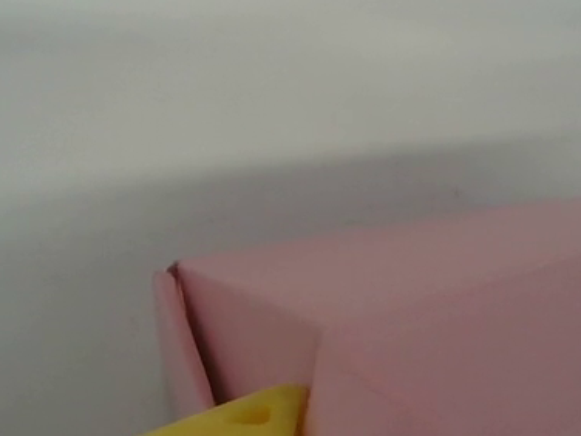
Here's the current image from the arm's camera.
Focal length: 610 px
- Does the spot at (441, 201) fall at a range of less than 50 cm from the camera? Return a boolean.
- True
- what depth is the spot at (150, 323) at
Measure in centimetres. Answer in a sentence.
- The picture puts the spot at (150, 323) at a depth of 19.4 cm.
- What's the spatial distance between the spot at (234, 215) and the spot at (150, 323) (centimetres)? Answer in a sentence.
- A straight line from the spot at (234, 215) to the spot at (150, 323) would be 5.0 cm long.
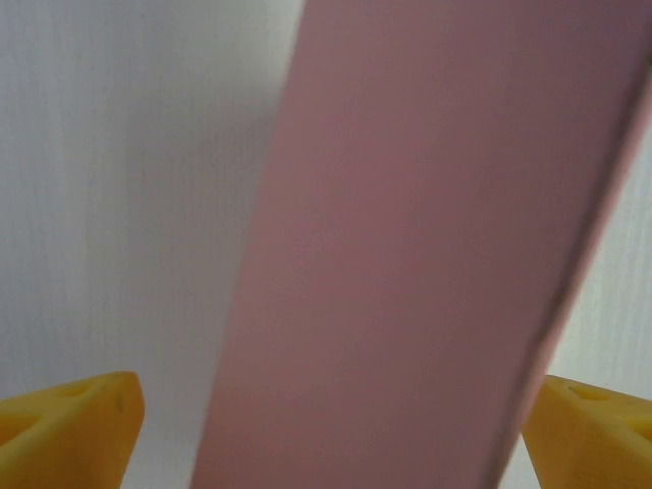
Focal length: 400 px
- Does the spot at (119, 325) fall at a range of less than 38 cm from the camera? Return a boolean.
- True
- what depth is the spot at (139, 388) at
Measure in centimetres. Answer in a sentence.
- The picture puts the spot at (139, 388) at a depth of 9.6 cm.
- What's the spatial distance between the spot at (237, 220) and the spot at (640, 200) (centimetres)? Answer in a sentence.
- A straight line from the spot at (237, 220) to the spot at (640, 200) would be 15.5 cm long.
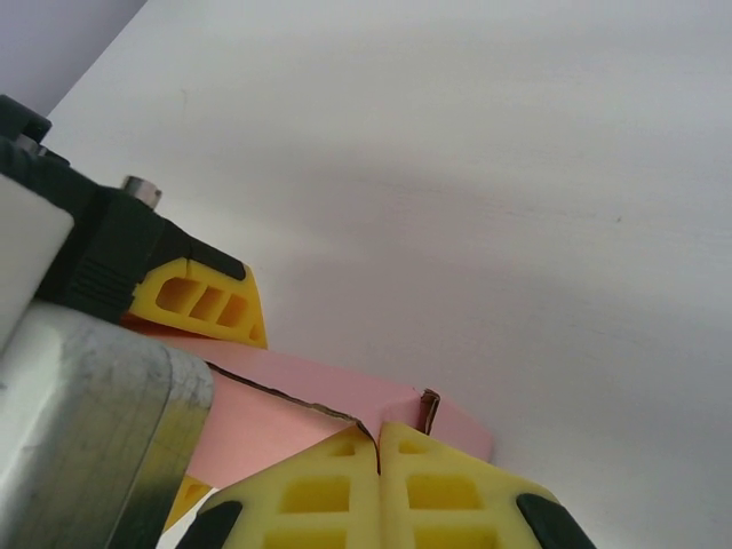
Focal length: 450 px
- Does the spot at (564, 371) fall at a range of less than 50 cm from the camera? Return a boolean.
- True
- what depth is the spot at (536, 506) at
Measure in centimetres. Answer in a sentence.
- The picture puts the spot at (536, 506) at a depth of 6.1 cm.
- What's the spatial distance between the spot at (495, 470) and the spot at (564, 371) (centimetres)? Answer in a sentence.
- A straight line from the spot at (495, 470) to the spot at (564, 371) would be 14.4 cm long.
